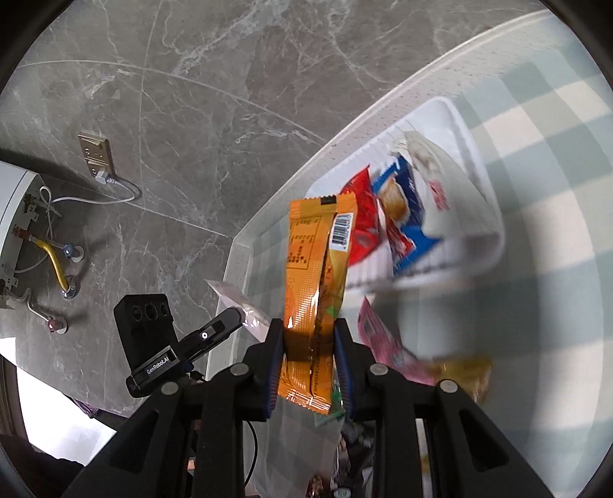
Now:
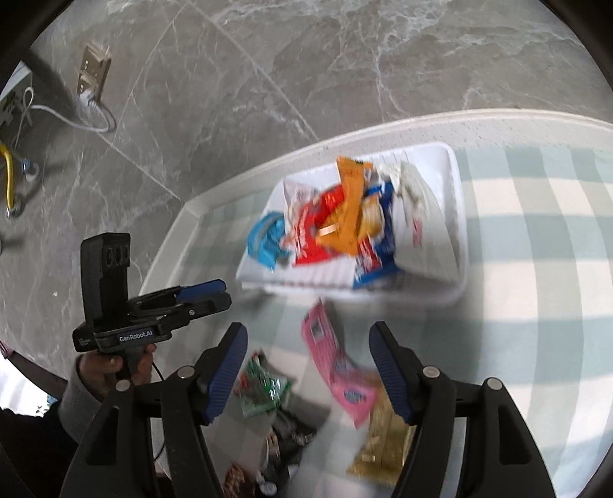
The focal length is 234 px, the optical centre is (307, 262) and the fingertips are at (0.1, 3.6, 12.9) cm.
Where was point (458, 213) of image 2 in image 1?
[474, 162]
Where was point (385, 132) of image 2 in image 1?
[380, 109]
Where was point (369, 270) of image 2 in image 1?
[404, 254]
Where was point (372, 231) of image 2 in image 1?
[395, 215]
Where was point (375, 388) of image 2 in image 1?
[433, 377]
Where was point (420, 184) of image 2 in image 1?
[425, 145]
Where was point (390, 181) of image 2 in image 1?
[401, 156]
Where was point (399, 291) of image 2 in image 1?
[439, 266]
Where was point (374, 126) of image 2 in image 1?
[369, 106]
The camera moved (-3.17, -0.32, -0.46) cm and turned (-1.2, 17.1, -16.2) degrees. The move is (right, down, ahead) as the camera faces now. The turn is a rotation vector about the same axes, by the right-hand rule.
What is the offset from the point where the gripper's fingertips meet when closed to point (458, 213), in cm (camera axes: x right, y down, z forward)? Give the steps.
Same point in image 1: (474, 162)
Lens distortion: too large to triangulate
Depth: about 17.4 cm
Right of the camera: about 13.4 cm
Down from the camera: about -4.4 cm
From the fingertips = (right, down, depth) - fingertips = (13.4, -4.4, 17.4) - (0.1, 3.6, 12.9) = (13.3, -8.0, 4.5) cm
Would closing now pinch that exact spot? no
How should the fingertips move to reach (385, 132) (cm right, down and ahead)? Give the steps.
Same point in image 1: (380, 109)
Lens distortion: too large to triangulate
Depth: about 25.2 cm
Right of the camera: about 9.8 cm
Down from the camera: about -16.5 cm
From the fingertips = (right, down, depth) - fingertips = (9.8, -16.5, 25.2) - (0.1, 3.6, 12.9) = (9.7, -20.1, 12.3) cm
Would closing now pinch that exact spot? no
